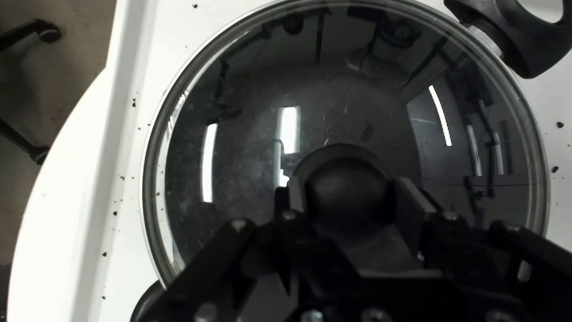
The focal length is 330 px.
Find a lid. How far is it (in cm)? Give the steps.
Position in the image: (368, 75)
Endpoints: (146, 154), (525, 101)
Span in the image = sqrt((525 - 146)**2 + (154 - 101)**2) = 383 px
Real span ~ 23.5 cm
Distance from the camera = focal length * real span / span in the image = 330 * 23.5 / 383 = 20.2 cm
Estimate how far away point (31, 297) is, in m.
0.385
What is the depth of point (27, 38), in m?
1.193
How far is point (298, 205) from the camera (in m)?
0.135
